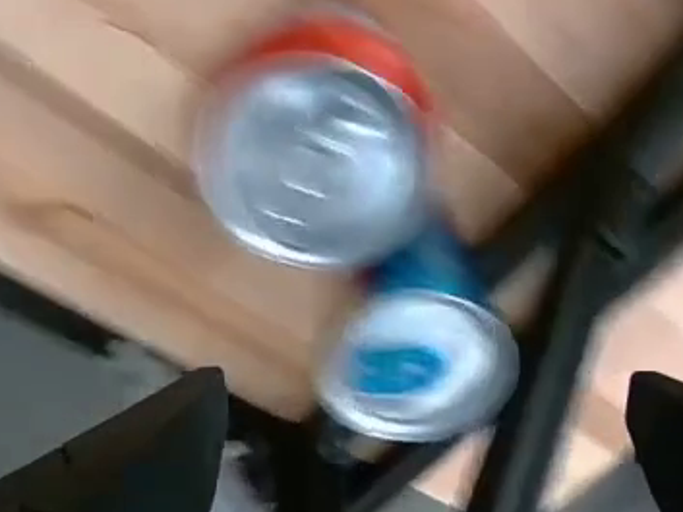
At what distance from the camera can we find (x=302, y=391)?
0.346 metres

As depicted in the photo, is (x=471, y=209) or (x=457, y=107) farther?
(x=471, y=209)

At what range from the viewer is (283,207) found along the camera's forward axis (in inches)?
6.09

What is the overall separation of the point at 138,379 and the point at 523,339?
19.4 centimetres

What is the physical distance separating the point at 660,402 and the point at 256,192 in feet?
0.326

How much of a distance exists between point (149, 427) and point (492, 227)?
24.1 cm

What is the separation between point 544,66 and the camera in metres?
0.262

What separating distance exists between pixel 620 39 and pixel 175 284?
22.9 centimetres

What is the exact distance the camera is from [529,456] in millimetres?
207

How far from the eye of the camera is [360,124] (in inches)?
5.79

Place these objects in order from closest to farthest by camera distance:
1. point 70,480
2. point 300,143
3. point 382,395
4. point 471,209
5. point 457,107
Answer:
point 70,480
point 300,143
point 382,395
point 457,107
point 471,209

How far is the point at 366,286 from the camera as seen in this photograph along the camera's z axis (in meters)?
0.166

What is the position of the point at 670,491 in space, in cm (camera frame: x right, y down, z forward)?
(4.9, 3.5, 8.9)

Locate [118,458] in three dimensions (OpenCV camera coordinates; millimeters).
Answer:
(-25, 23, 71)

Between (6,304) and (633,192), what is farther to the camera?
(6,304)

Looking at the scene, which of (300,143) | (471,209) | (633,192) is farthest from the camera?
(471,209)

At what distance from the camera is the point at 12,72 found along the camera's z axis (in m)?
0.261

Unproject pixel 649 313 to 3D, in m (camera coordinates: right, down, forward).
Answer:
(0.164, 0.031, 0.321)

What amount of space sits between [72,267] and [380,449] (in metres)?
0.189

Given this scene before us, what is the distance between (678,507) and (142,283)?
0.875ft

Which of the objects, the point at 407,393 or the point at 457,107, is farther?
the point at 457,107

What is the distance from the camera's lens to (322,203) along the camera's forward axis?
0.507ft

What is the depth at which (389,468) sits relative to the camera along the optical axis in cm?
34.9
